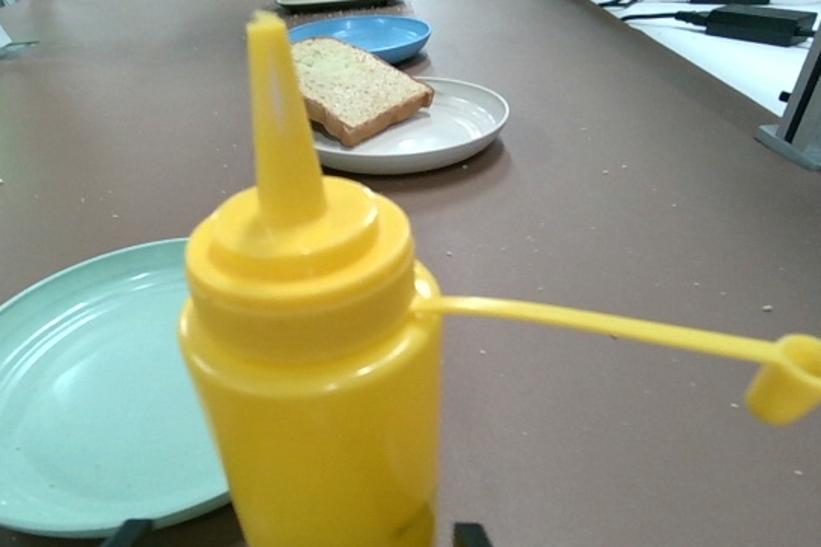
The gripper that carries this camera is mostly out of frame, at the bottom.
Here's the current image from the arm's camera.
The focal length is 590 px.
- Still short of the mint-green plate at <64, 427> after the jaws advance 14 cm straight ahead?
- No
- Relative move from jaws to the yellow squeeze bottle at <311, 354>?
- 0.5 cm to the right, 6.4 cm up and 6.8 cm back in the gripper frame.
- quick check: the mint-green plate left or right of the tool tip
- Going by the photo, left.
